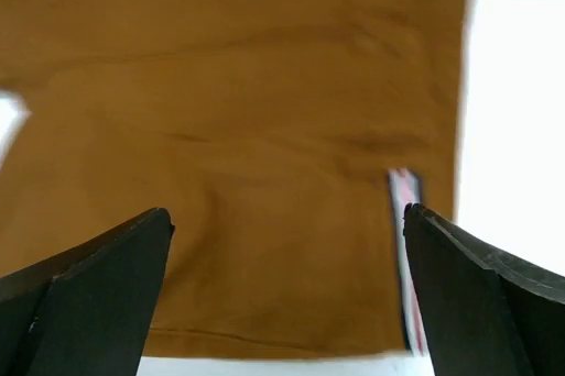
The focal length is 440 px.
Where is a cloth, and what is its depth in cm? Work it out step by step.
Location: (225, 58)
Opposite edges: (24, 124), (455, 124)
Apparent span = 455 - 24 = 431 px
Physical span ≈ 30.6 cm
Depth = focal length * physical span / apparent span = 440 * 30.6 / 431 = 31.2 cm
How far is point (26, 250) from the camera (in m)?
0.313
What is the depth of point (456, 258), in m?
0.099
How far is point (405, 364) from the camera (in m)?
0.292
